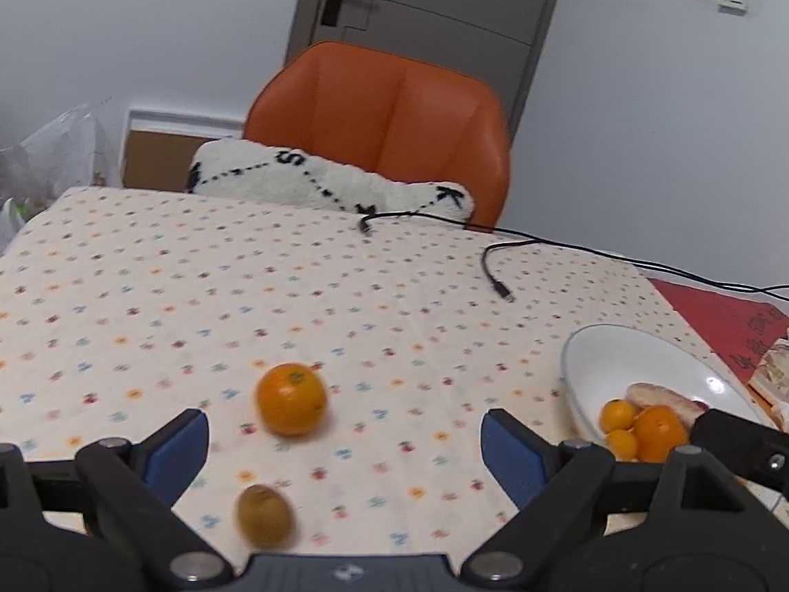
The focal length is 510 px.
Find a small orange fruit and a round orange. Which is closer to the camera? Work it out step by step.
Small orange fruit: pixel (659, 430), depth: about 28.0 cm
Round orange: pixel (289, 393), depth: about 25.4 cm
Comparison: 25.4 < 28.0
Answer: round orange
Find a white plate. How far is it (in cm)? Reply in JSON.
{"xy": [605, 358], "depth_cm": 36.7}
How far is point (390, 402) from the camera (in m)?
0.31
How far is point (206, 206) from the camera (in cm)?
49.3
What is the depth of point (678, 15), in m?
1.00
